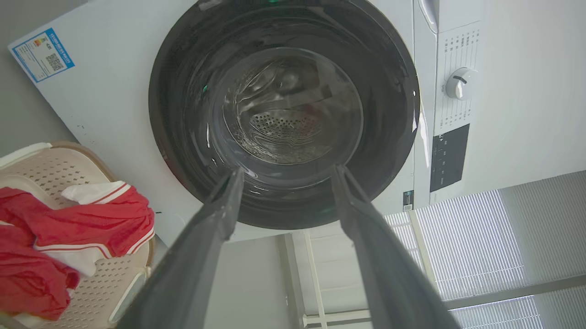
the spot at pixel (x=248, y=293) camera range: 114.9 centimetres.
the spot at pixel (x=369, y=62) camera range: 36.5 centimetres.
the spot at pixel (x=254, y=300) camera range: 118.9 centimetres.
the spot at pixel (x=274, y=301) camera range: 143.6 centimetres.
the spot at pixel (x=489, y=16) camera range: 36.7 centimetres.
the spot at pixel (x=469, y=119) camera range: 46.3 centimetres.
